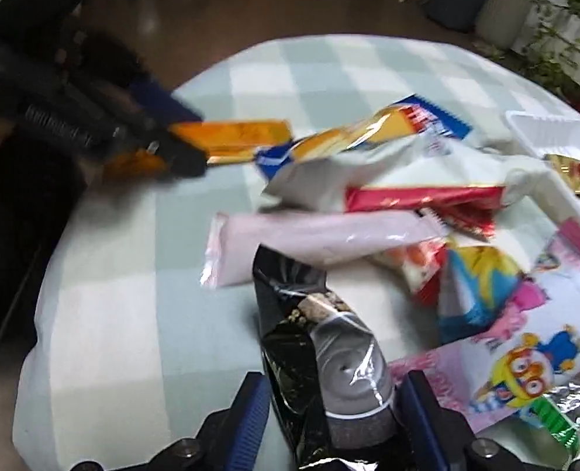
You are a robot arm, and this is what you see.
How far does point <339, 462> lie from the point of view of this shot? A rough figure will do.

9 cm

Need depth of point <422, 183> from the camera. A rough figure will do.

18 cm

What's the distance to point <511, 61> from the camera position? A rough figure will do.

164 cm

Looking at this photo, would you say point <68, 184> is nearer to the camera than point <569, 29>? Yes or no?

Yes

